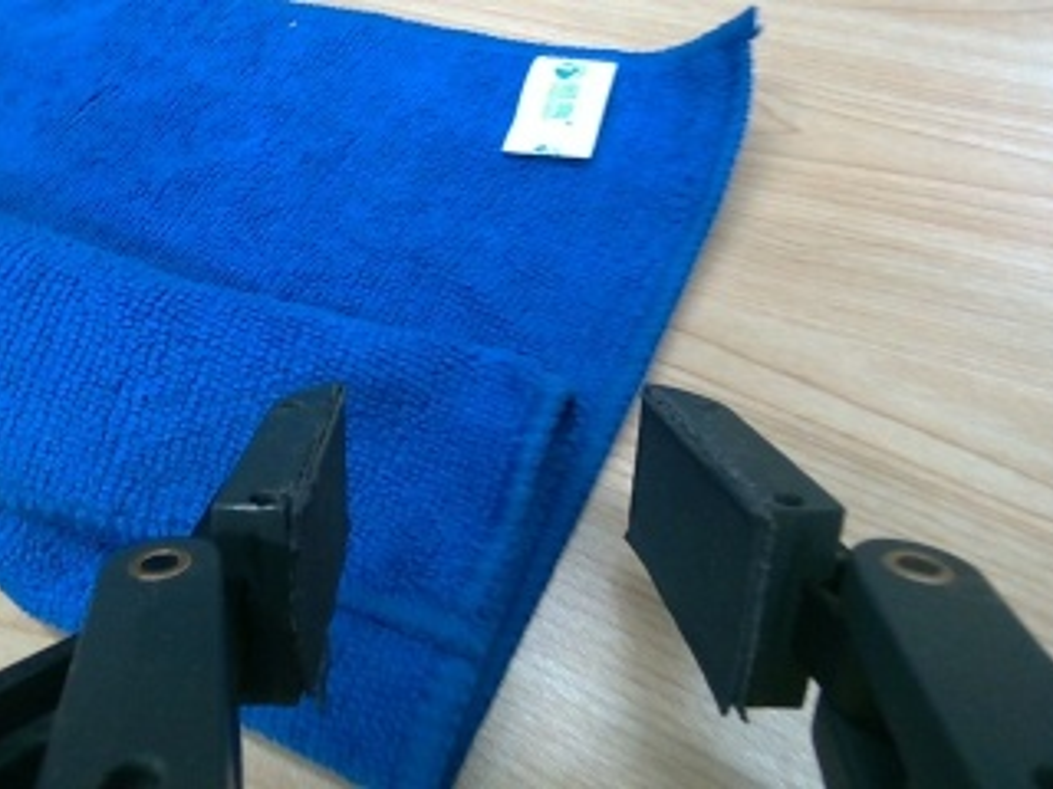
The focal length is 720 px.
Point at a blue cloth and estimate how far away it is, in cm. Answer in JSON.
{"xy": [120, 215], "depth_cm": 17.3}
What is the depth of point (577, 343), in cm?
14.0
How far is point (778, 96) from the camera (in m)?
0.17
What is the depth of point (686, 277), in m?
0.14
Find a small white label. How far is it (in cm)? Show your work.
Pixel: (564, 96)
Endpoints: (520, 96), (599, 119)
Size in pixels = √((599 - 520)² + (119 - 96)²) = 82 px
Physical size ≈ 2.0 cm
Depth = focal length · physical size / size in pixels = 720 · 2.0 / 82 = 17.6 cm
